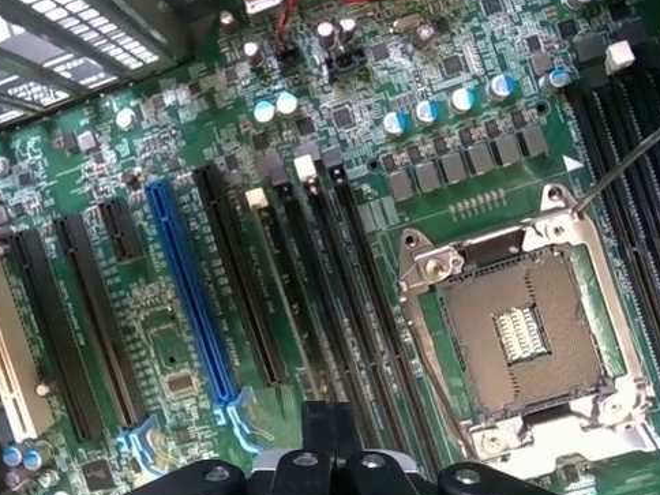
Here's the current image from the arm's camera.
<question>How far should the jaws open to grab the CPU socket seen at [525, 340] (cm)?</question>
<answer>7.8 centimetres</answer>
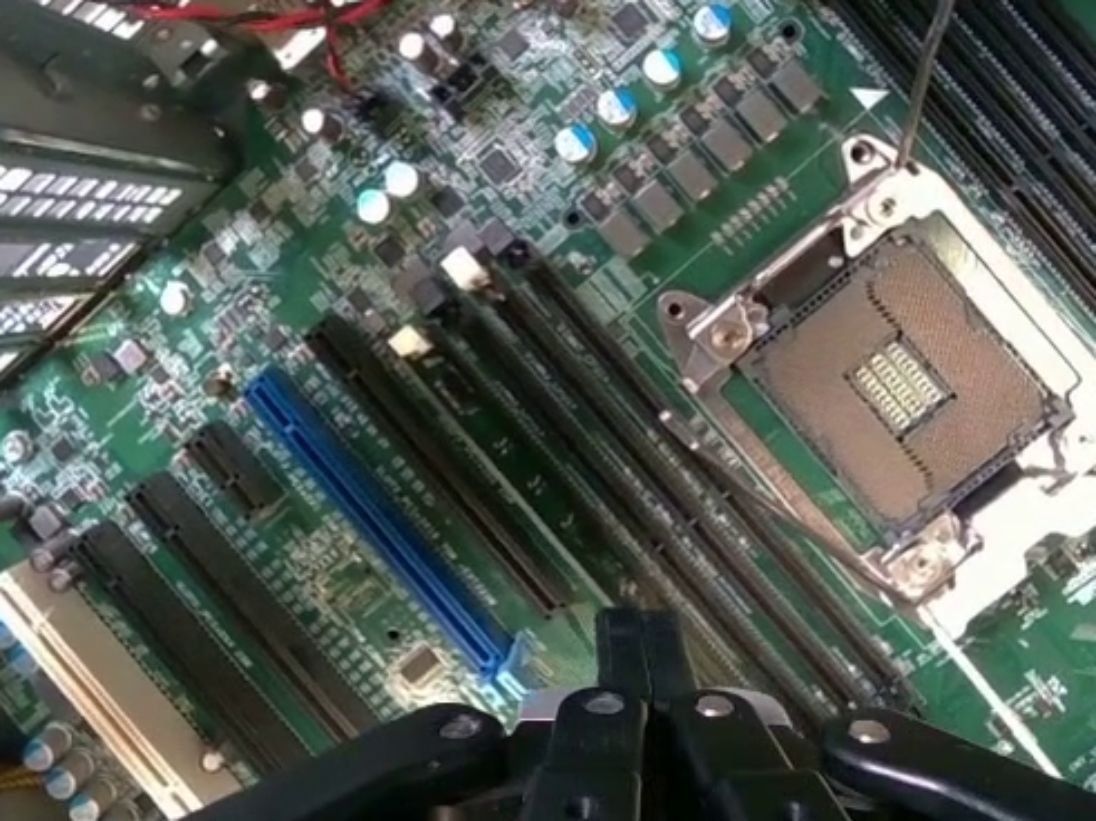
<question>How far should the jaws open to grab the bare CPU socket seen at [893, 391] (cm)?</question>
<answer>4.8 centimetres</answer>
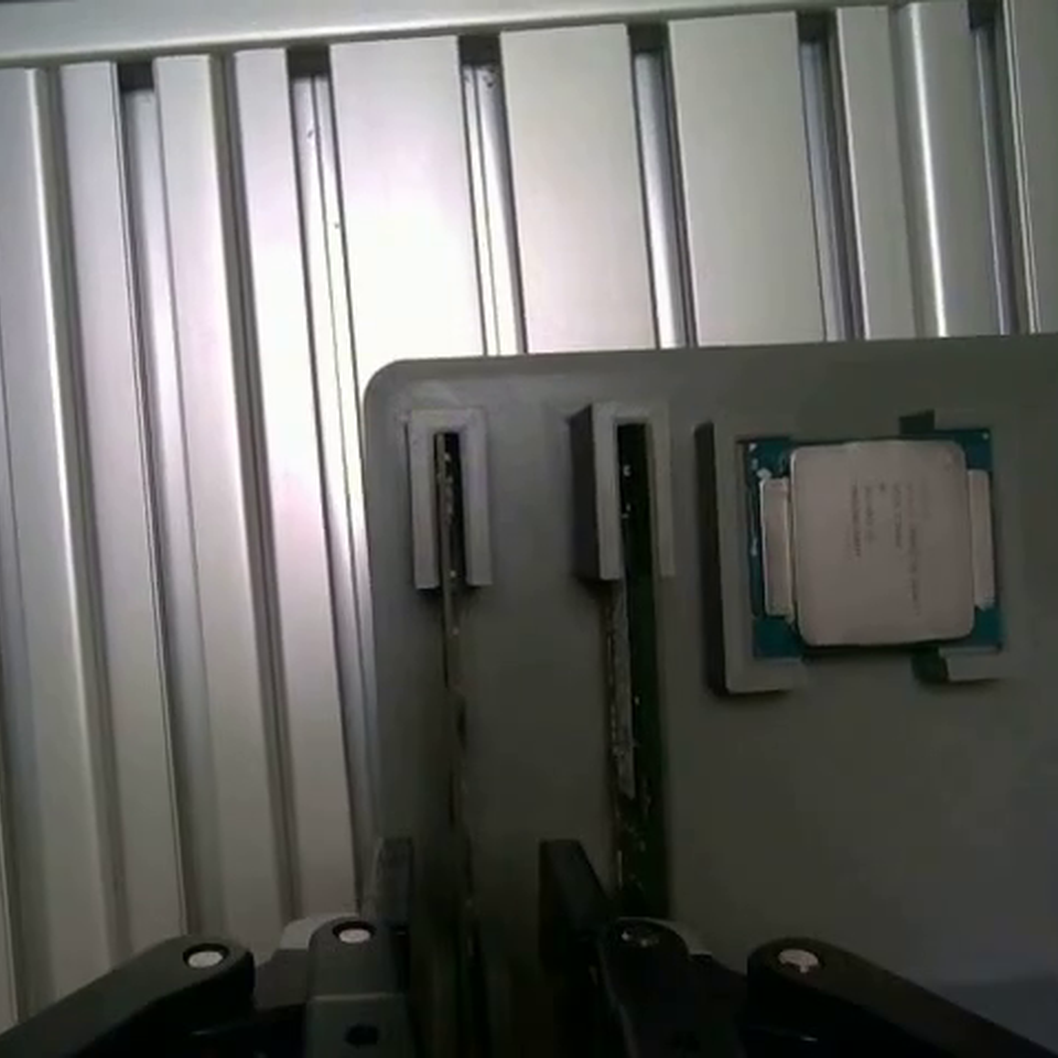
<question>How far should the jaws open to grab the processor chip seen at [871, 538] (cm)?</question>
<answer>4.0 centimetres</answer>
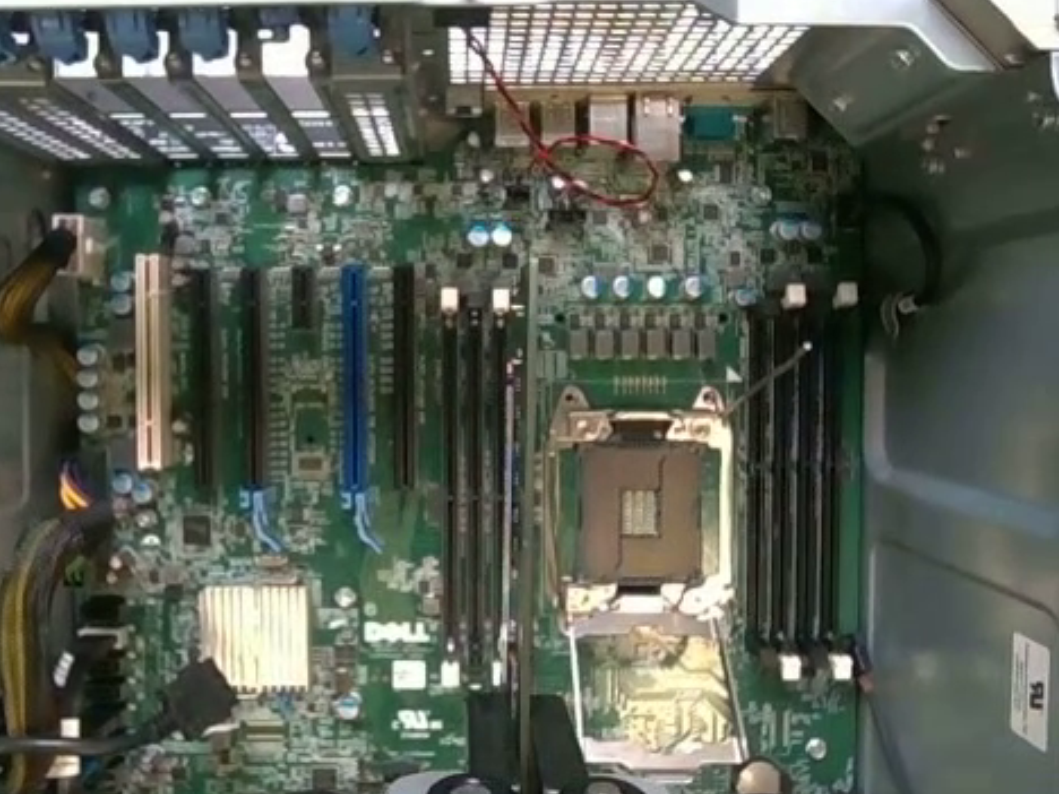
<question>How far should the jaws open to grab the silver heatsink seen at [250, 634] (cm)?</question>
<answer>4.3 centimetres</answer>
